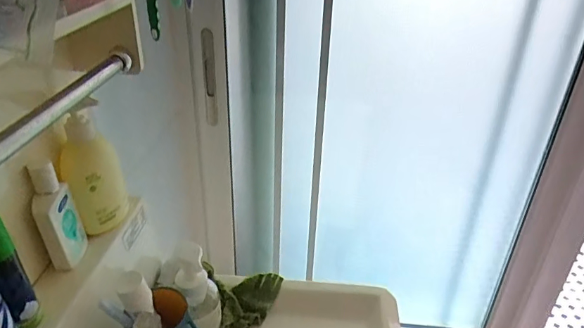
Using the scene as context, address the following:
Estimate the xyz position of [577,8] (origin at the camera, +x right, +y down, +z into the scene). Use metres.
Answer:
(0.589, -0.320, 0.913)

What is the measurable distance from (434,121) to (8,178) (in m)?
0.89

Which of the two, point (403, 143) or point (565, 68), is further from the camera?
point (403, 143)

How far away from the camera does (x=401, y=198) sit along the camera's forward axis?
1.30 metres

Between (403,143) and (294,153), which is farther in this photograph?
(294,153)

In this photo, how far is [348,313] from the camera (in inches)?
26.13

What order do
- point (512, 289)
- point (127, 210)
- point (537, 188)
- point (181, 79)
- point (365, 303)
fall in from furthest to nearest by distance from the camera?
1. point (512, 289)
2. point (537, 188)
3. point (181, 79)
4. point (365, 303)
5. point (127, 210)

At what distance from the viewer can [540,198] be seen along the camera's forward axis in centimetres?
106.8

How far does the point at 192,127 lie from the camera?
1012mm

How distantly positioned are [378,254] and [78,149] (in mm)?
1022

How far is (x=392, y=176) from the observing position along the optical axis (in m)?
1.24

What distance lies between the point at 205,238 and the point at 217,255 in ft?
0.21

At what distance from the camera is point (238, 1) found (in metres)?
0.87

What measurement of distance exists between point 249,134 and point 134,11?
0.57m

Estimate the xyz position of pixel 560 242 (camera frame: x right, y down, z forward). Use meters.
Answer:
(0.702, 0.205, 1.158)

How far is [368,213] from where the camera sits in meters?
1.26

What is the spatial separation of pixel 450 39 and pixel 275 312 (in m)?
0.51

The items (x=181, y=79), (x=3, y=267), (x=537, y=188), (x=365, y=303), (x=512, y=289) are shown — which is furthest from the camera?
(x=512, y=289)

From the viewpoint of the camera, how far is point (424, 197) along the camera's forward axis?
134.2 centimetres

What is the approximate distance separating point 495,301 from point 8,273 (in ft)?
4.05

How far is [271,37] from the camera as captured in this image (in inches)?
34.27

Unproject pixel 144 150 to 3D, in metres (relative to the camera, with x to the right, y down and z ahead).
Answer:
(-0.361, -0.034, 1.083)

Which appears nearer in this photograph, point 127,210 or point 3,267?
point 3,267
